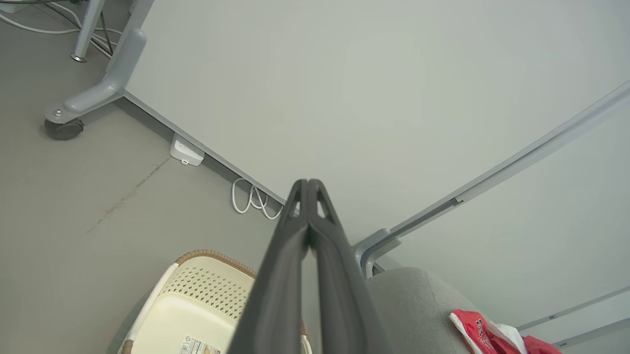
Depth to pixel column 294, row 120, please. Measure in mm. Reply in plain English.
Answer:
662 mm, roughly.
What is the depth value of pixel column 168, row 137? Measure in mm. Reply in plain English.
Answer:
742 mm, roughly.
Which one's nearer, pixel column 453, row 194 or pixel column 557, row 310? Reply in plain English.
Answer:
Pixel column 453, row 194, it seems.
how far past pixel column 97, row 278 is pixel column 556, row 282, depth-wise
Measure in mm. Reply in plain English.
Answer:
Roughly 628 mm.
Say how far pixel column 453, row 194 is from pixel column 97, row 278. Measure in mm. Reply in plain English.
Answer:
Estimated: 948 mm.
